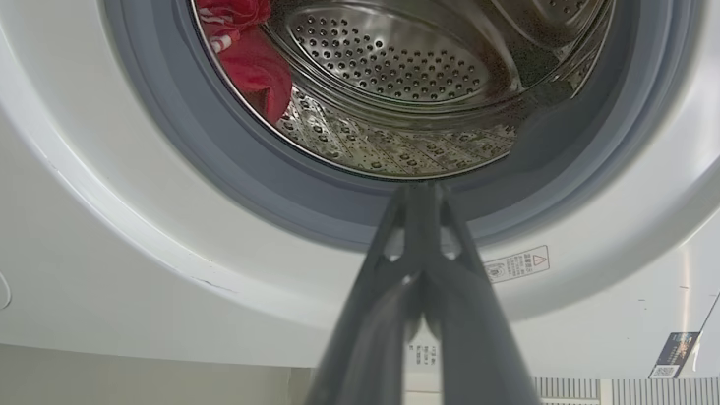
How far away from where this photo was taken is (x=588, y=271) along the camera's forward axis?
0.360m

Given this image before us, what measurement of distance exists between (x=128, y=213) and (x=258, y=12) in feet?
0.764

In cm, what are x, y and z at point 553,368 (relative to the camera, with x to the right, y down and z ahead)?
(16.8, 14.6, 41.4)

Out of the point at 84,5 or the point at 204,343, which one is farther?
the point at 204,343

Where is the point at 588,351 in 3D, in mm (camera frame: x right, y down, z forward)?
(194, 128, 397)

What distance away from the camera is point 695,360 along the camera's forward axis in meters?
0.391

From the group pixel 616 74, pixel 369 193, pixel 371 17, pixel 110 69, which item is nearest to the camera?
pixel 616 74

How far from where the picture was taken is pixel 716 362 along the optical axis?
0.390 m

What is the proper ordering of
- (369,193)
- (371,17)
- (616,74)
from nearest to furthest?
1. (616,74)
2. (369,193)
3. (371,17)

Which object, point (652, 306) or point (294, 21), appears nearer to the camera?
point (652, 306)

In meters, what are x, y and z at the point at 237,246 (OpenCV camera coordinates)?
(-0.098, 0.035, 0.412)

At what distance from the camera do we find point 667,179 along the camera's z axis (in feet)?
0.997

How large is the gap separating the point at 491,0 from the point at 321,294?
442 mm

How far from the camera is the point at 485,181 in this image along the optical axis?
0.381 metres

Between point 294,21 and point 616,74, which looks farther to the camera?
point 294,21

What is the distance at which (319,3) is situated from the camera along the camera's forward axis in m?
0.668

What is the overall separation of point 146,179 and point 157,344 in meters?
0.178

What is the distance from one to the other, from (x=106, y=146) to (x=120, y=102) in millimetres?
42

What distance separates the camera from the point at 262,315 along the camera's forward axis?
425 millimetres

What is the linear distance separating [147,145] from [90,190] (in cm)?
5.7

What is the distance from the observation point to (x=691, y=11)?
0.241 metres

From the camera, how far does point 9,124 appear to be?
34.6 cm

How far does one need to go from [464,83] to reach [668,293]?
451 millimetres
